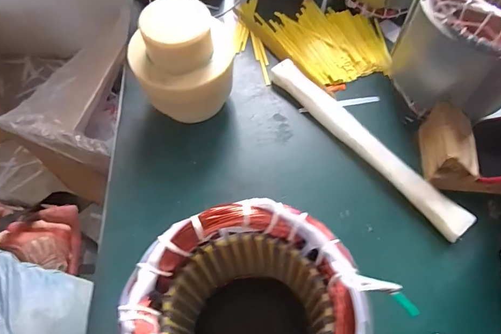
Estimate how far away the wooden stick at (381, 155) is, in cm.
47.0
